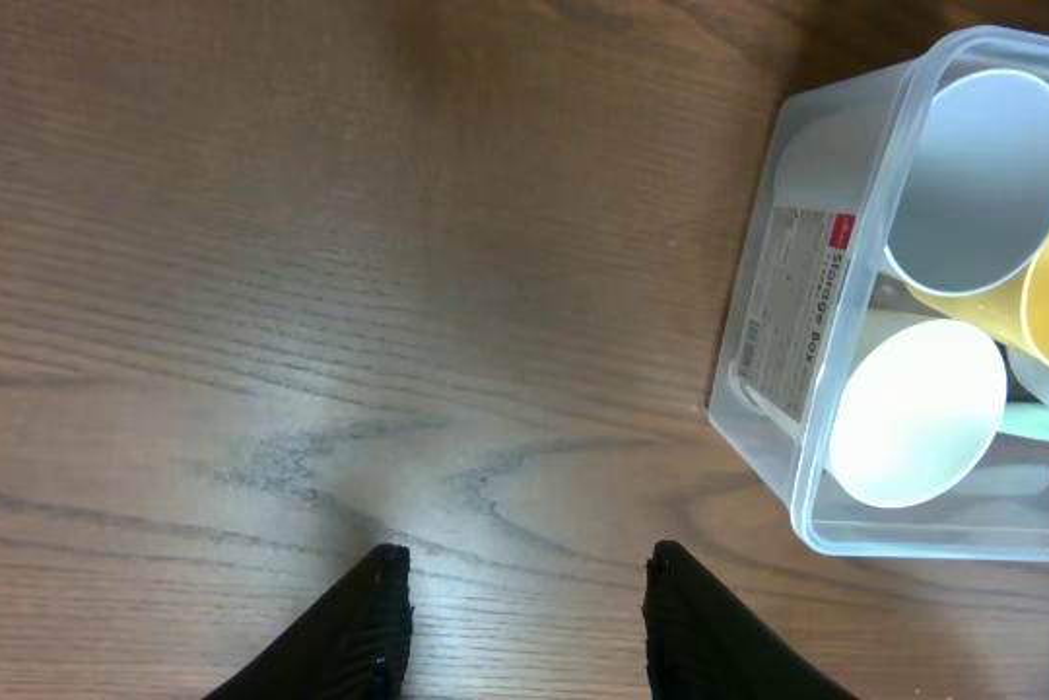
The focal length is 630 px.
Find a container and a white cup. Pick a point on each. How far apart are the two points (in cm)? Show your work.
Container: pixel (1038, 506), depth ≈ 38.7 cm
White cup: pixel (921, 409), depth ≈ 24.0 cm
Offset in the image plane ≈ 18.4 cm
Depth offset = 38.7 - 24.0 = 14.7 cm
Distance = √(offset in the image plane² + depth offset²) = √(18.4² + 14.7²) = 23.6 cm
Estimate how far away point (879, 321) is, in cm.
23.3
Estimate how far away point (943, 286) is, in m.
0.226
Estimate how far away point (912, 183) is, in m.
0.264
